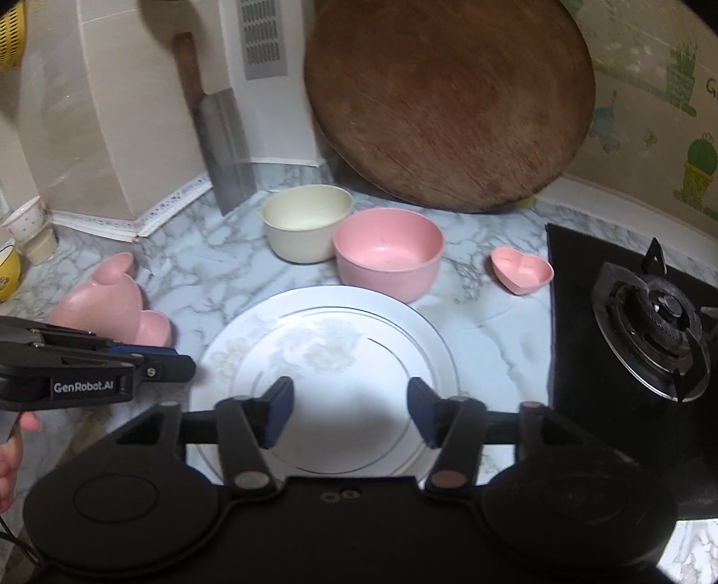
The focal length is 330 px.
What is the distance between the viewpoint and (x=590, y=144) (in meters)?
0.395

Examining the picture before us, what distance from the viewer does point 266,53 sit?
376 millimetres

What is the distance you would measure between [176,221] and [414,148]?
34.7 centimetres

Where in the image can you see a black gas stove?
[646, 314]

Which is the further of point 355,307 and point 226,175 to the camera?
point 226,175

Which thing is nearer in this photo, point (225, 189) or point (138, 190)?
point (138, 190)

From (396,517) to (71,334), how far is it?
0.767 ft

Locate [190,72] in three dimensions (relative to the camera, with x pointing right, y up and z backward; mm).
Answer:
(-222, 318, -335)

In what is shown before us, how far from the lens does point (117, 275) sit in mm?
372

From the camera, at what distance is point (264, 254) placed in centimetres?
41.3

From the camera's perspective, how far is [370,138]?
0.419 m

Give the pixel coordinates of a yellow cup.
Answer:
[9,274]

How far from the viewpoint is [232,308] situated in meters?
0.346

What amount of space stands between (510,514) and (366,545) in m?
0.025

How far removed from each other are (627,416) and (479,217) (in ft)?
1.118

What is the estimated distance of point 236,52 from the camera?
0.386 metres

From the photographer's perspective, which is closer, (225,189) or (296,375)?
(296,375)

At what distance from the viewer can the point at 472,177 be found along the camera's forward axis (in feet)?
1.364

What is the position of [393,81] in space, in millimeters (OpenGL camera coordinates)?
(51, 280, -348)
